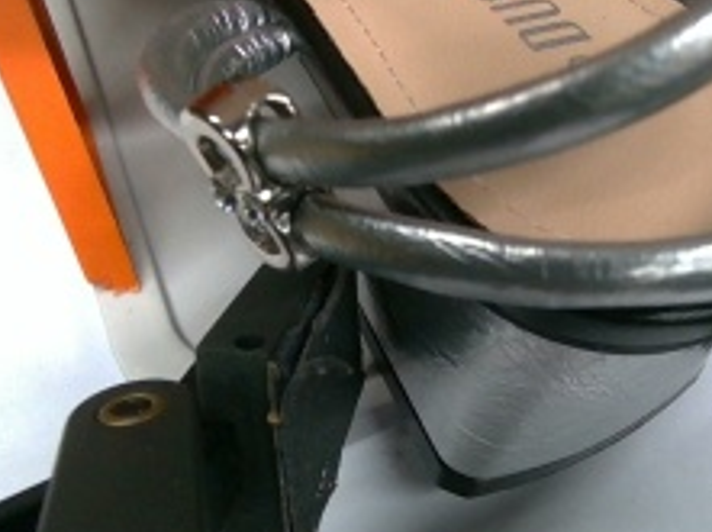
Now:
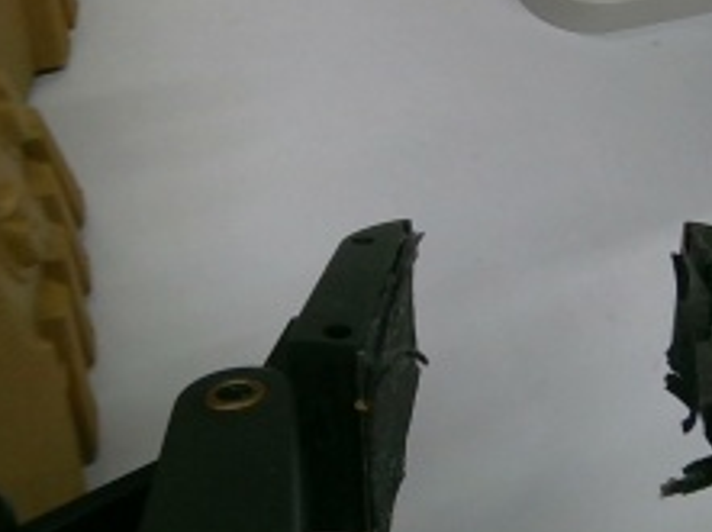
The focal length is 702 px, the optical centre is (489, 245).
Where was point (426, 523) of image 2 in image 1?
out of view
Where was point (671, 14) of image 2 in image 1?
hidden
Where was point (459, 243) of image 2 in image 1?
out of view
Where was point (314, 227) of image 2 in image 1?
out of view
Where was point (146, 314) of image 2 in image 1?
out of view
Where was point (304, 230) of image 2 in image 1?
out of view
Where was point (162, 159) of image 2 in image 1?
out of view
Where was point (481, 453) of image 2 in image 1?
out of view
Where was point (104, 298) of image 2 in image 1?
out of view
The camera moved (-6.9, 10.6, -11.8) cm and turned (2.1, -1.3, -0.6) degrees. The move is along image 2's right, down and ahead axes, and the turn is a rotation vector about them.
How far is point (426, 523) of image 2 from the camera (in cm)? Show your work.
In image 1: out of view, so can't triangulate
Estimated depth ≈ 13.7 cm
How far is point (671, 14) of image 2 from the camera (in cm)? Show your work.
In image 1: hidden, so can't triangulate
Estimated depth ≈ 24.1 cm
